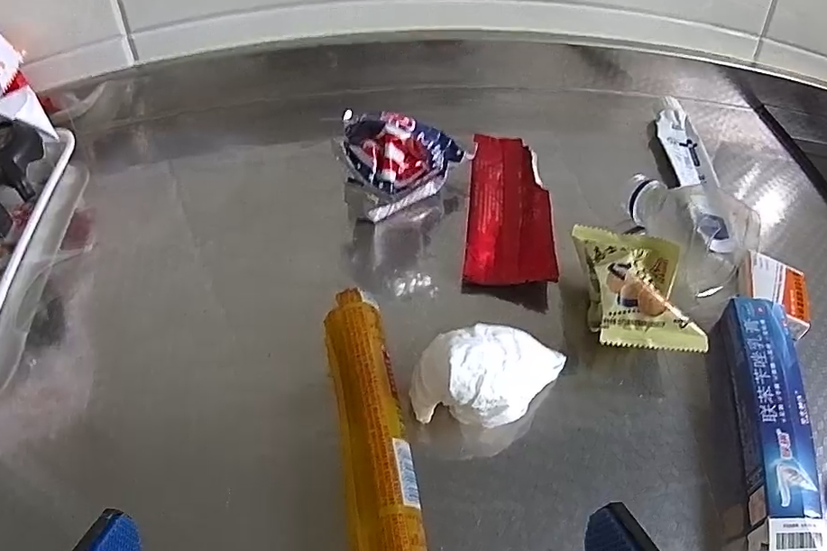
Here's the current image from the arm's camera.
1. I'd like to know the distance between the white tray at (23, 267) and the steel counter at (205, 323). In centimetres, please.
About 16.4 centimetres.
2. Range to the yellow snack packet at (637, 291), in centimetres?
About 24.8 centimetres.
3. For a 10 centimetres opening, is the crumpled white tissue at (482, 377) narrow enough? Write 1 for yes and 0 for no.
1
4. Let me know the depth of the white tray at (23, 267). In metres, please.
About 0.340 metres.
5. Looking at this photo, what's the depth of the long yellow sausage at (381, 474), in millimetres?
About 224 millimetres.
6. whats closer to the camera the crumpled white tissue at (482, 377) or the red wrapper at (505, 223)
The crumpled white tissue.
